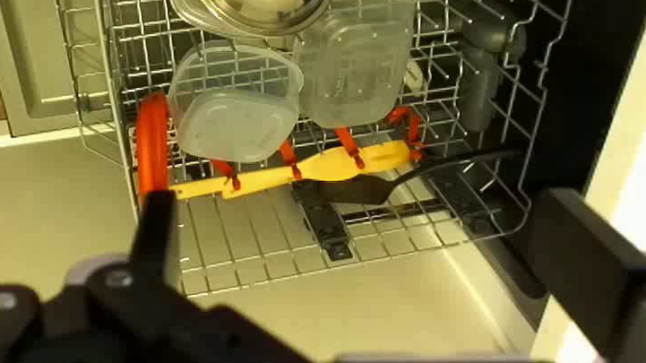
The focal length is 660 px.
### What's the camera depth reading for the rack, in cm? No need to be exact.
95 cm

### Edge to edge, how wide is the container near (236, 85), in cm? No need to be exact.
17 cm

